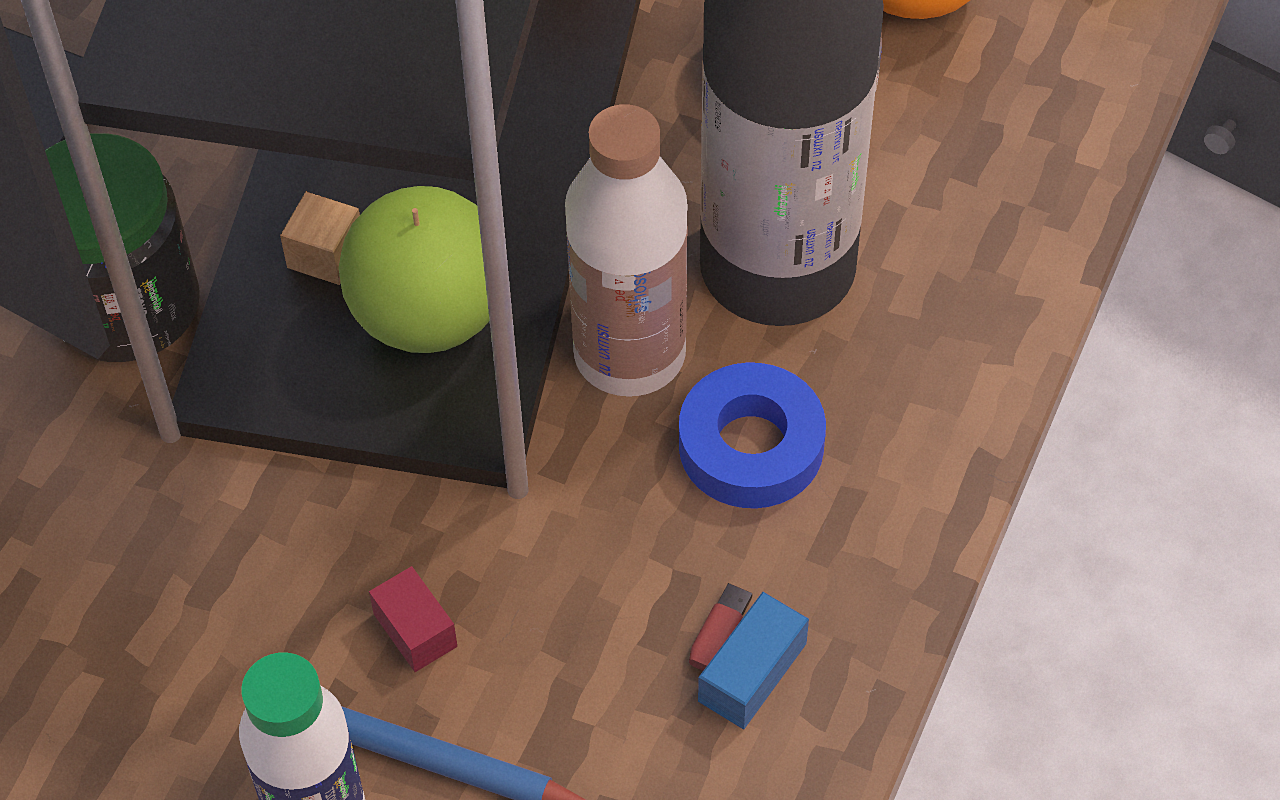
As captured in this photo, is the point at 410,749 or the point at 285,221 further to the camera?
the point at 285,221

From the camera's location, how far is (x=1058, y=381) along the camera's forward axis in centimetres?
120.4

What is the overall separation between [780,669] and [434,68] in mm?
306

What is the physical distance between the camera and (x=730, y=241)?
118.0cm

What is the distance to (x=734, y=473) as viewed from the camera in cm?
115.7

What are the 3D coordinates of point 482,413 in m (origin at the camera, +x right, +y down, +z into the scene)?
(-0.073, 0.006, 1.182)

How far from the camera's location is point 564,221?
1240mm

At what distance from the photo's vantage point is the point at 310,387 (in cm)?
119.1

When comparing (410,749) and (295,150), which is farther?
(410,749)

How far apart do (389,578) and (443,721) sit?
0.08m

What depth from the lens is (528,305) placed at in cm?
121.4

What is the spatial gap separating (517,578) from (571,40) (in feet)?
0.99

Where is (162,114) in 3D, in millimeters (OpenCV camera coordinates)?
(-183, -109, 983)

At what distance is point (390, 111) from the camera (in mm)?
982

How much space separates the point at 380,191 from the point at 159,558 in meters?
0.22

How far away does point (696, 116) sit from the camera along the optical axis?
4.236 ft

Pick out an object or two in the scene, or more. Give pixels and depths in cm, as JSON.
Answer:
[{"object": "block", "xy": [413, 619], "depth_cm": 111.6}, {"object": "cube", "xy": [317, 236], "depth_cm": 120.3}]
